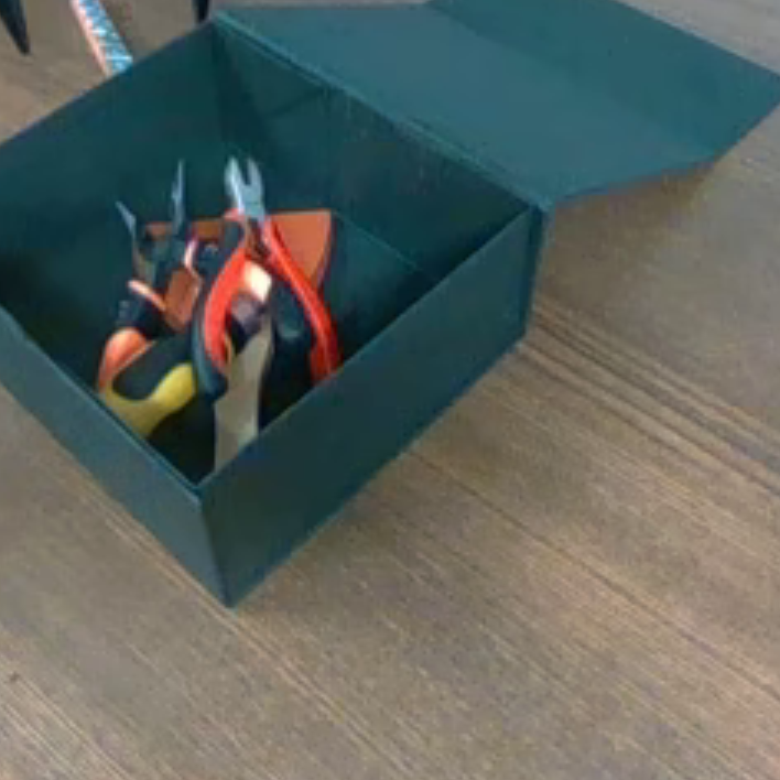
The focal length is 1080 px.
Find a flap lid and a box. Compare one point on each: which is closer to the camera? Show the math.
Flap lid: at (580, 97), depth ≈ 57.3 cm
Box: at (441, 114), depth ≈ 47.7 cm
Compare the depths: 47.7 < 57.3
Closer: box
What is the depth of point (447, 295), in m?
0.398
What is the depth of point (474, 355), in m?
0.450
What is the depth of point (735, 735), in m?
0.361
